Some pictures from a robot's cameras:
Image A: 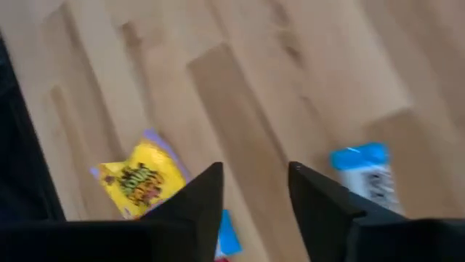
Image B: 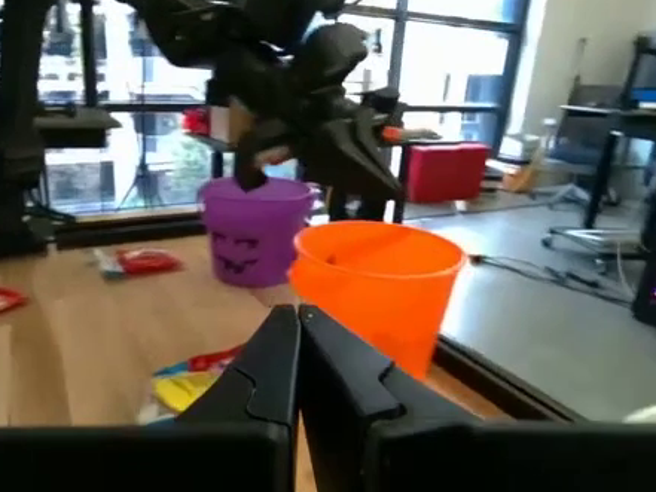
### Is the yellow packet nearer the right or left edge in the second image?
left

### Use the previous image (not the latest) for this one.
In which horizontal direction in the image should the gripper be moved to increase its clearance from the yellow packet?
right

